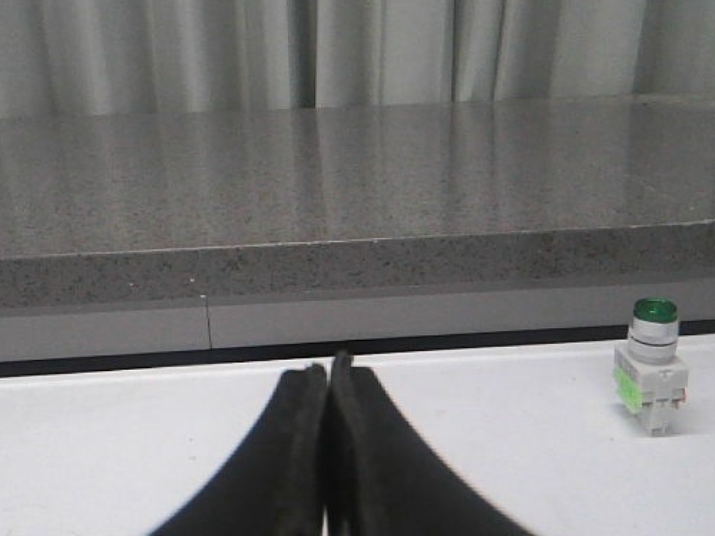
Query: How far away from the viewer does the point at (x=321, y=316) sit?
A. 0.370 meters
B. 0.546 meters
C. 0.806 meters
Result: B
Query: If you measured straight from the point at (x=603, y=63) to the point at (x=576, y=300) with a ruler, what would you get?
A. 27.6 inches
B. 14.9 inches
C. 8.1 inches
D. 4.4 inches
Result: A
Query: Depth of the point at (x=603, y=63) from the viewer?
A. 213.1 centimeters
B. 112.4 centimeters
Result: B
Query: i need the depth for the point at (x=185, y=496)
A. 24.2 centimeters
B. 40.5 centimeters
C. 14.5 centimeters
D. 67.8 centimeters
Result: B
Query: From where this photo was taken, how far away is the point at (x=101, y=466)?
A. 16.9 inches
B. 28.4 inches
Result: A
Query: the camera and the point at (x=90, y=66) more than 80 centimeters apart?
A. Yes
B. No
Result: A
